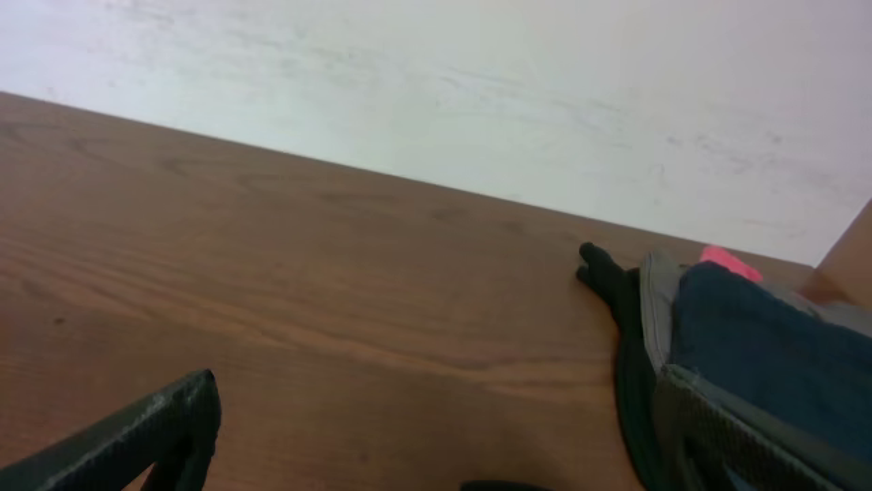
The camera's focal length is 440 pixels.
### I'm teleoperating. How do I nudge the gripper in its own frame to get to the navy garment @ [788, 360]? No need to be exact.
11 in to the right, then 6 in down, then 8 in forward

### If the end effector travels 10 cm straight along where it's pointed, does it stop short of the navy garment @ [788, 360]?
yes

